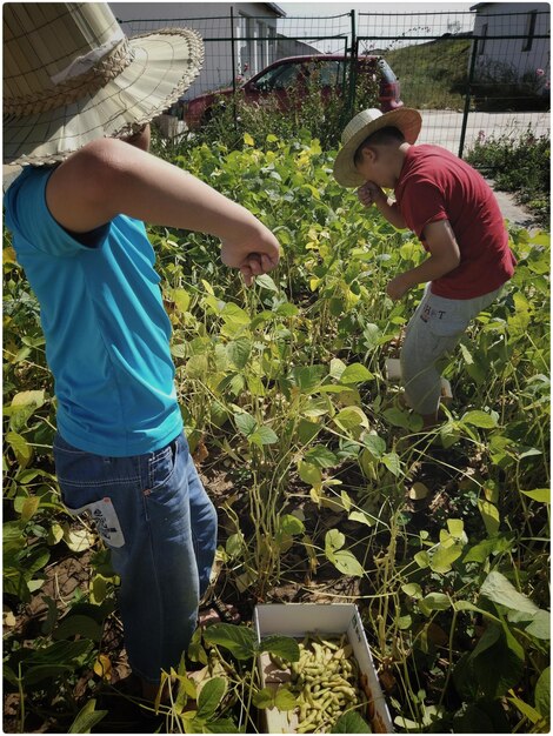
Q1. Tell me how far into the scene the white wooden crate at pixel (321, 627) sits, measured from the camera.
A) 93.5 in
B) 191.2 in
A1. A

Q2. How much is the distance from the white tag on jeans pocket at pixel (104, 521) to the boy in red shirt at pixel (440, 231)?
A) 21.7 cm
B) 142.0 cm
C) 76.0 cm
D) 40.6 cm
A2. B

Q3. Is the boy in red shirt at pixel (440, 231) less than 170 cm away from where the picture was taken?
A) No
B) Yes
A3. A

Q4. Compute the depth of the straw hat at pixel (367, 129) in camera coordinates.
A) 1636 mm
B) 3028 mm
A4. B

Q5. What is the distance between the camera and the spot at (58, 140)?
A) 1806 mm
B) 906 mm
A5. A

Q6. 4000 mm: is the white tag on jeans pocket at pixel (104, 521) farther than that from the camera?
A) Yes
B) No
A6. B

